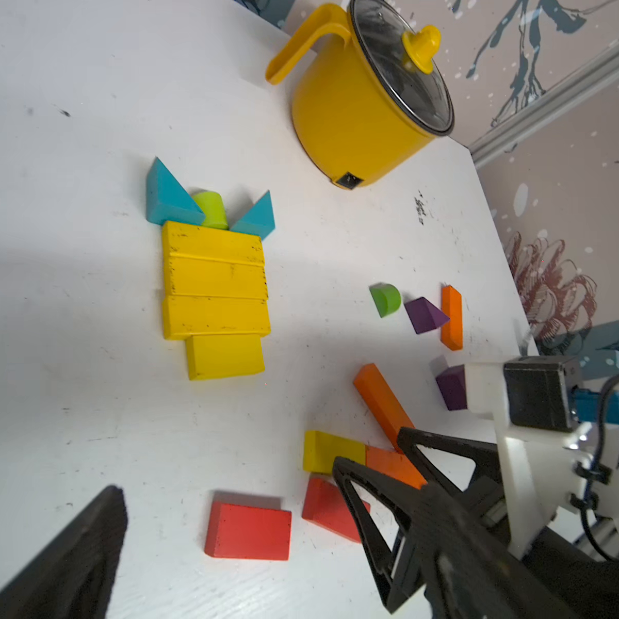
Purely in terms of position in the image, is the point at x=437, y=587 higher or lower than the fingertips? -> lower
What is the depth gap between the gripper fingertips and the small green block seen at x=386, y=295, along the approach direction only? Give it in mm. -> 309 millimetres
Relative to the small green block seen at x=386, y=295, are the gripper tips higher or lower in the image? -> lower
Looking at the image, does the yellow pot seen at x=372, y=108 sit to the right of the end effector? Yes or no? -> yes
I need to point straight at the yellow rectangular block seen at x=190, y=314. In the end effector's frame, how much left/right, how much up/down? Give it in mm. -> left: 60 millimetres and down: 39 millimetres
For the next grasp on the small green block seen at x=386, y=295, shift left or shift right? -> right
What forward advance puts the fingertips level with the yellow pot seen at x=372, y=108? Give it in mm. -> 342 millimetres
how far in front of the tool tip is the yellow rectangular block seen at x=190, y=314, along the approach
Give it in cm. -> 17.0 centimetres
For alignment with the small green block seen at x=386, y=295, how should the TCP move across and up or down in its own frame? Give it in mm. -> right: 139 millimetres and down: 91 millimetres
